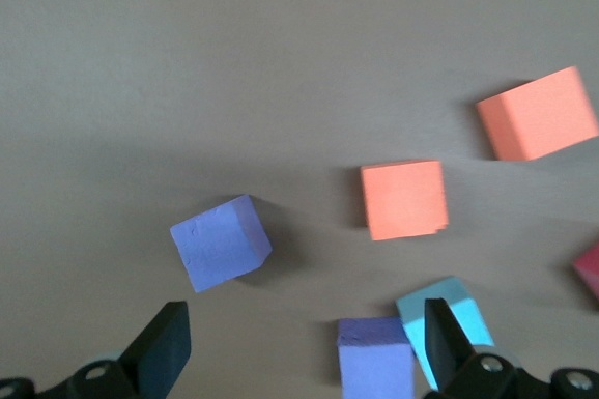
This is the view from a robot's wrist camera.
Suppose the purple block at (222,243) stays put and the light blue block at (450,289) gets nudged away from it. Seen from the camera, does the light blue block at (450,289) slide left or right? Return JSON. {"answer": "right"}
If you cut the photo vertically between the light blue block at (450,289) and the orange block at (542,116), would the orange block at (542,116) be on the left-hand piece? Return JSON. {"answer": "no"}
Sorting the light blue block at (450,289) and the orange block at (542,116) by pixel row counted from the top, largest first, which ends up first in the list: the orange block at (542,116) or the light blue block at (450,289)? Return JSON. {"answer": "the light blue block"}
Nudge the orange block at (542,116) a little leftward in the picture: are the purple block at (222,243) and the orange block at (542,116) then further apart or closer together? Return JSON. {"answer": "closer together"}
